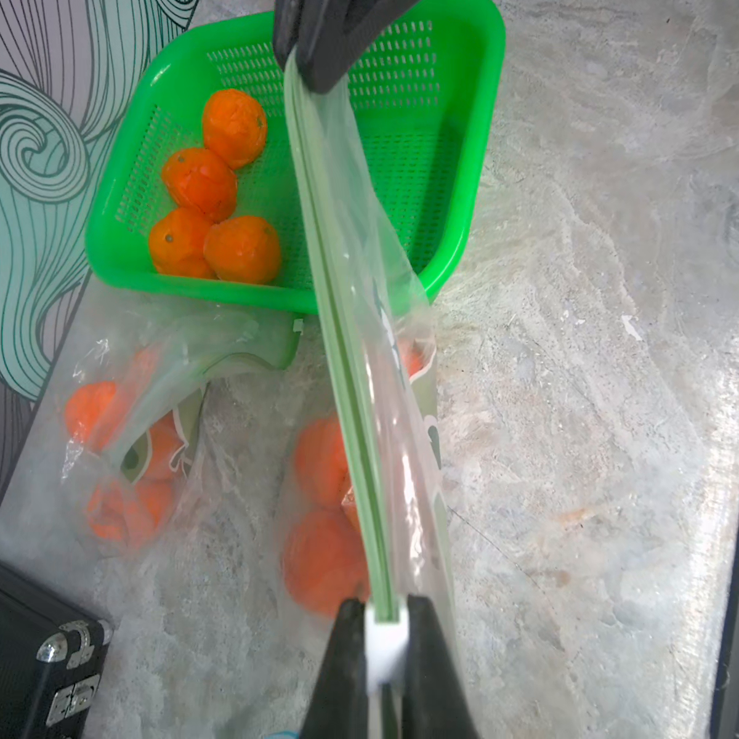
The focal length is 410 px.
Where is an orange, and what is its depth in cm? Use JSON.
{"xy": [233, 114], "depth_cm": 43.1}
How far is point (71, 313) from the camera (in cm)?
56.3
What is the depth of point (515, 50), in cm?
40.6
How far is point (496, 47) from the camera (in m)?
0.30
